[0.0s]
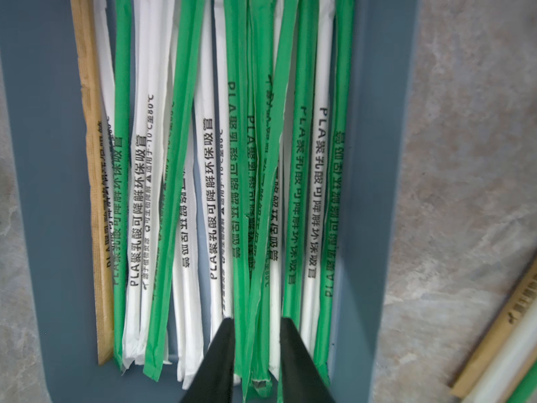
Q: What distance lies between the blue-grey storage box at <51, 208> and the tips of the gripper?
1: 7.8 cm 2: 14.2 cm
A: 2
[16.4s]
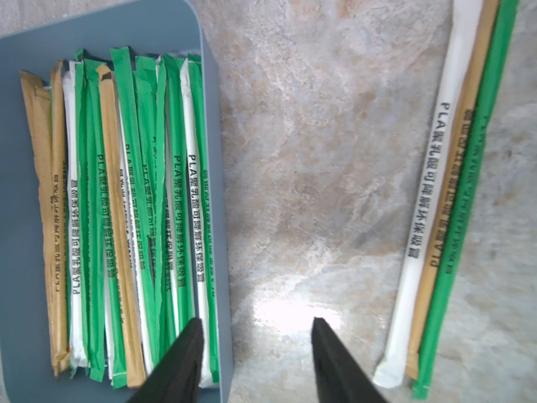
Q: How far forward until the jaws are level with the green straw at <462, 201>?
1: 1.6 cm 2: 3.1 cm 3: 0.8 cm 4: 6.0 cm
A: 4
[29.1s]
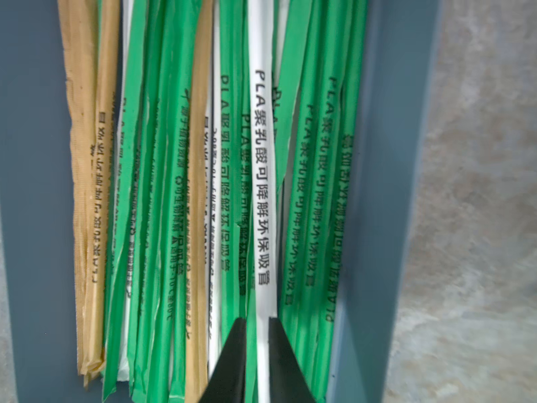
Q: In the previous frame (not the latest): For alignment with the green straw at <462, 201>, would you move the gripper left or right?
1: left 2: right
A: 2
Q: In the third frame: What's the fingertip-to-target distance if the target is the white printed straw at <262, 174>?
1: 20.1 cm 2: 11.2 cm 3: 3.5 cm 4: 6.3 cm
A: 4
